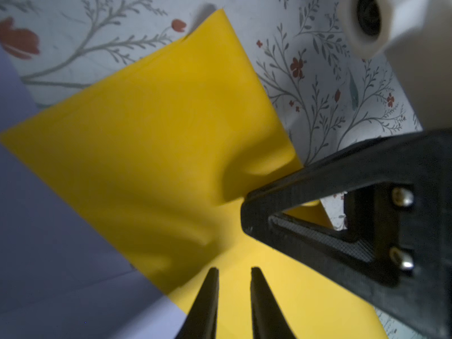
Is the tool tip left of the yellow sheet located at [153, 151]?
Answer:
no
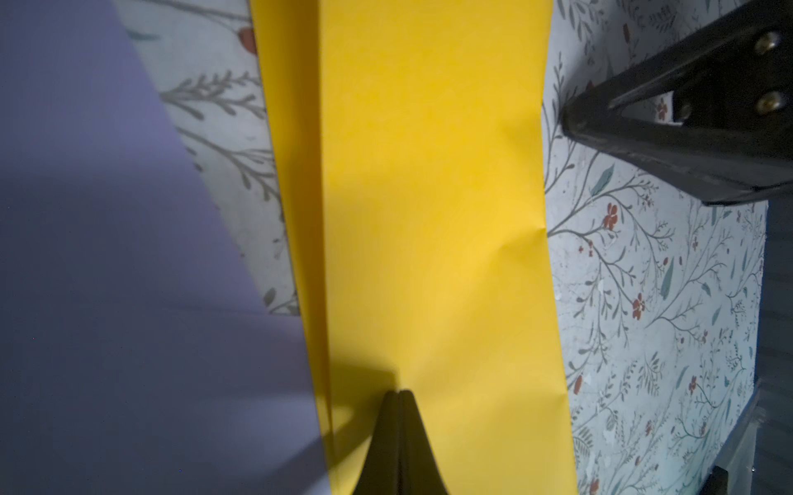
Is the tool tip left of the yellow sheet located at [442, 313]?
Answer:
yes
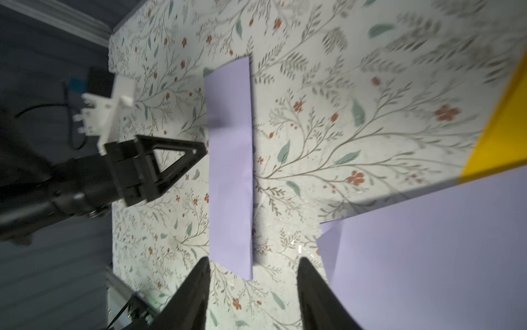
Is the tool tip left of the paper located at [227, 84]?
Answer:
no
